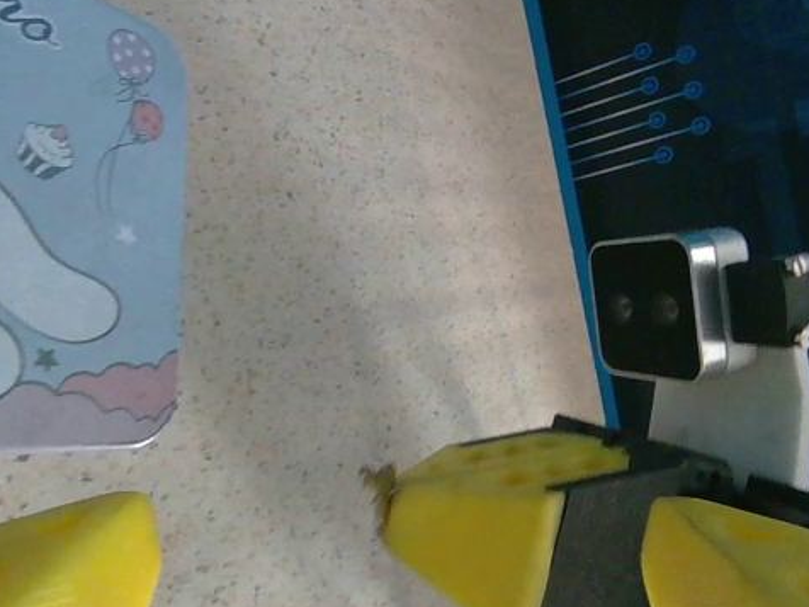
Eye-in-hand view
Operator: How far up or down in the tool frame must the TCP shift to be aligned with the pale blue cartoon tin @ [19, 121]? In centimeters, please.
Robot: The gripper should go 3.4 centimeters up.
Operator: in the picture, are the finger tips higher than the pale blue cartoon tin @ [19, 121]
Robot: No.
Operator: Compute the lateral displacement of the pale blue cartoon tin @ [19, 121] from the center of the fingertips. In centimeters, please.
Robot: About 9.8 centimeters to the left.
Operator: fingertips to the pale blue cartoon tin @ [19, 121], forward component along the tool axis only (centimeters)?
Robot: About 9.9 centimeters along the axis.
